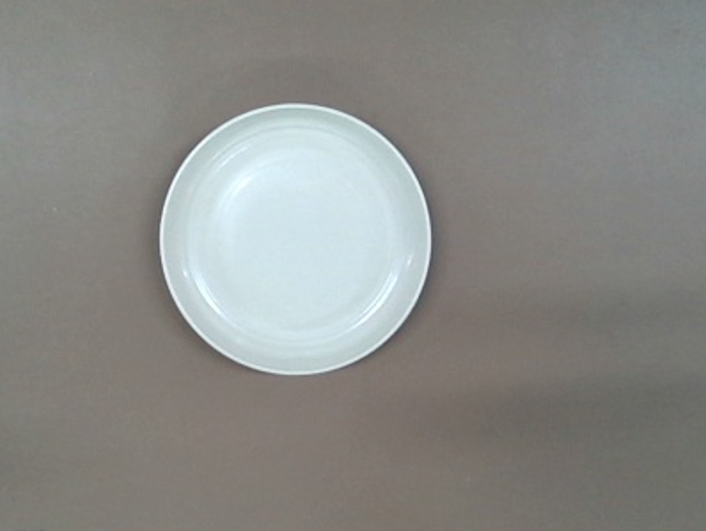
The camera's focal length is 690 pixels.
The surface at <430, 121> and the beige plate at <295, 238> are one hundred thirty-three millimetres apart.
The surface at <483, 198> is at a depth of five hundred thirty-one millimetres.
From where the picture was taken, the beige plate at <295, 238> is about five hundred twenty millimetres away.
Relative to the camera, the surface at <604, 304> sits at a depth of five hundred forty-eight millimetres.
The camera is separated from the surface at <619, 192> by five hundred thirty-eight millimetres.
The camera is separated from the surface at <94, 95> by five hundred one millimetres.
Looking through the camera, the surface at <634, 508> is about five hundred seventy-two millimetres away.
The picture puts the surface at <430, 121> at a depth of five hundred twenty-two millimetres.
